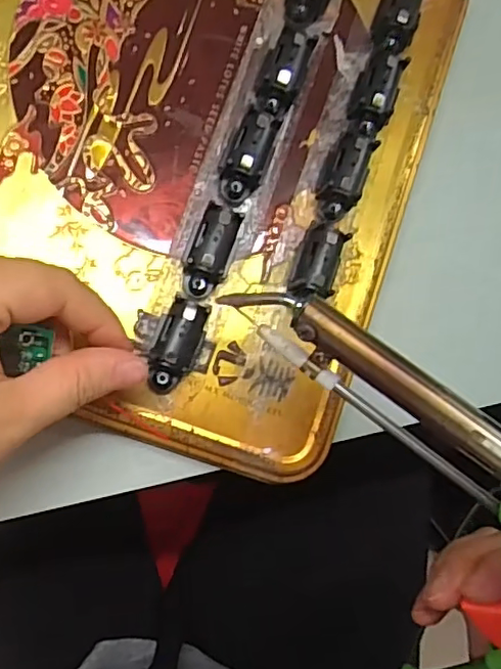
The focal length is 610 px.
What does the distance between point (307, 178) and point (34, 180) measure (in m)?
0.107

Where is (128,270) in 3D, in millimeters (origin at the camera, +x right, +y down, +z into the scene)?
(-47, -24, 232)

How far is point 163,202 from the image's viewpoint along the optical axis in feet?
0.777

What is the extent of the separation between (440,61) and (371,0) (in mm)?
38

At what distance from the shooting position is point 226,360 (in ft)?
0.768

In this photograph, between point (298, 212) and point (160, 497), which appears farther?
point (160, 497)

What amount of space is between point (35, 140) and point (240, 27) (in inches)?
3.72

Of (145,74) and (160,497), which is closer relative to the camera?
(145,74)

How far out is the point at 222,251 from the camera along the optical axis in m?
0.234

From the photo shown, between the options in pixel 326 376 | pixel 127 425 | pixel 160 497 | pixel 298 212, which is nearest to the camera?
pixel 326 376

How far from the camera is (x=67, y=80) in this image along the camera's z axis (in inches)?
9.22

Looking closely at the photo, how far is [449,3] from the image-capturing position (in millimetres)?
272

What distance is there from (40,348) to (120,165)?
0.082 metres

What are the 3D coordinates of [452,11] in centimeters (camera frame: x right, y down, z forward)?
(8.5, -13.7, 27.4)

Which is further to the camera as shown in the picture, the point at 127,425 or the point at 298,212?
the point at 298,212

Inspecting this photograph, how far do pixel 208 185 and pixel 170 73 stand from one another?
0.154 ft

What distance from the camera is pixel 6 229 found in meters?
0.224

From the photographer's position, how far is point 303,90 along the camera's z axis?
0.253 meters

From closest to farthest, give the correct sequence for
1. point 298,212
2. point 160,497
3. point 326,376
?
1. point 326,376
2. point 298,212
3. point 160,497

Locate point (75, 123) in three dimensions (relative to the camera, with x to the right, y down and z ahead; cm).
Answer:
(-6.7, -8.1, 23.3)

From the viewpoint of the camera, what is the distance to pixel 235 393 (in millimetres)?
233

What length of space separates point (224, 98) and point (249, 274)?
0.071m

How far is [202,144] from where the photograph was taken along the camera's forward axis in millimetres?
242
